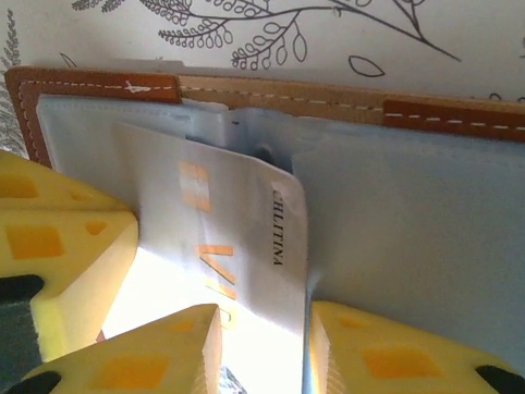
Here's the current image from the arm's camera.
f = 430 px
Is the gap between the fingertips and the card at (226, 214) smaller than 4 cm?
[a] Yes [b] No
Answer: a
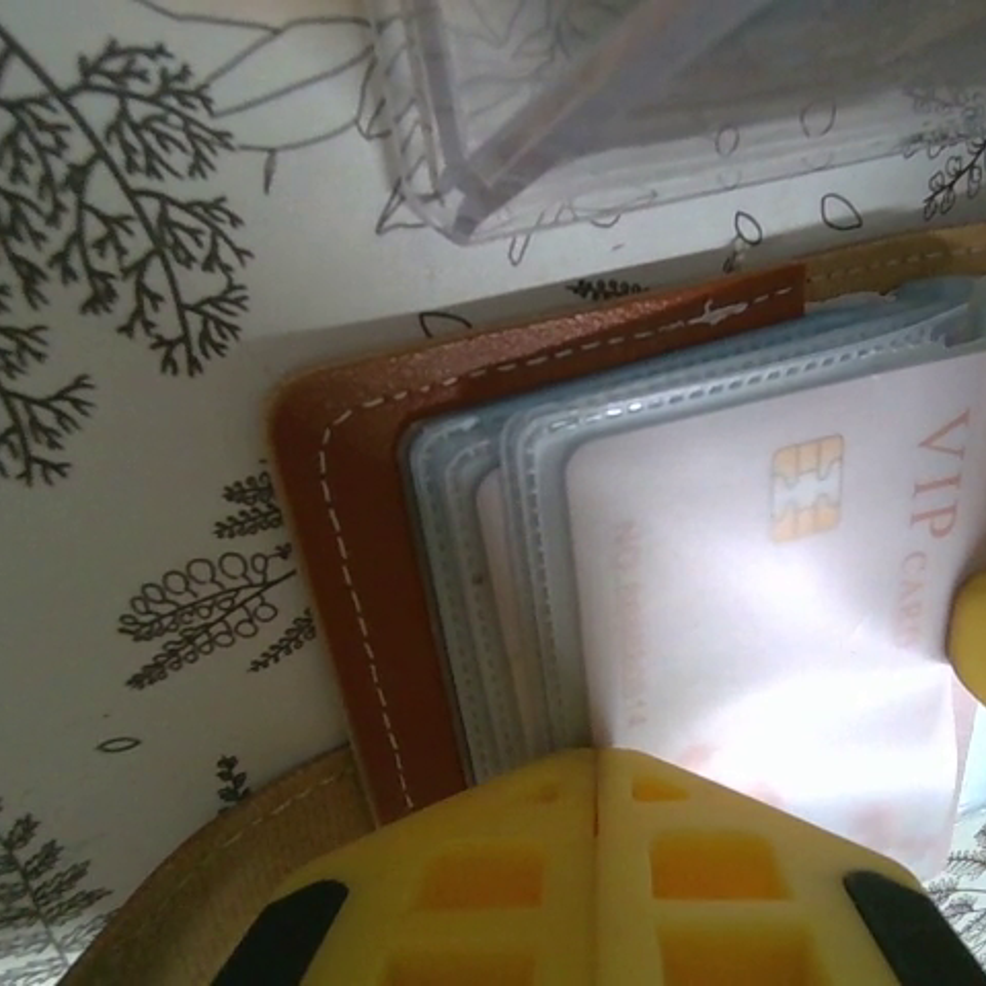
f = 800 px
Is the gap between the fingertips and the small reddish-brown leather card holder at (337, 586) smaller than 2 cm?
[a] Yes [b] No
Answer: b
